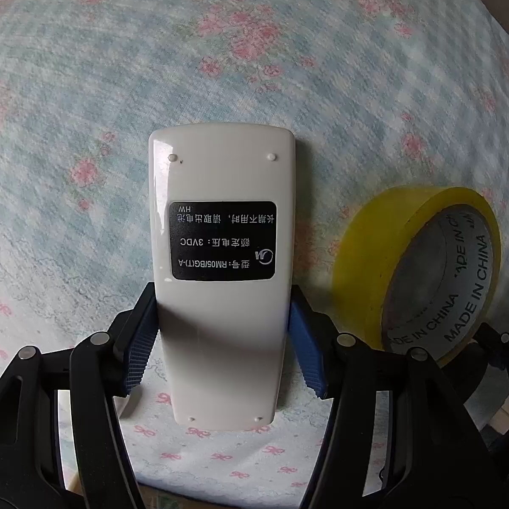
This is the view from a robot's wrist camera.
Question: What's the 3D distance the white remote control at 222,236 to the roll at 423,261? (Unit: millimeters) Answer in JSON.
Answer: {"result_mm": 119}

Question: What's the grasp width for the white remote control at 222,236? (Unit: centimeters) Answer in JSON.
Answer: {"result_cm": 5.4}

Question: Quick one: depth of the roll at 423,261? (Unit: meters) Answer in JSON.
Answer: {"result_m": 0.117}

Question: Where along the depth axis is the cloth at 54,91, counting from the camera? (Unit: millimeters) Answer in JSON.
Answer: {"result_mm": 103}

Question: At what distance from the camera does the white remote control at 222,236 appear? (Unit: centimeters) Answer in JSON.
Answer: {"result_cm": 9.6}

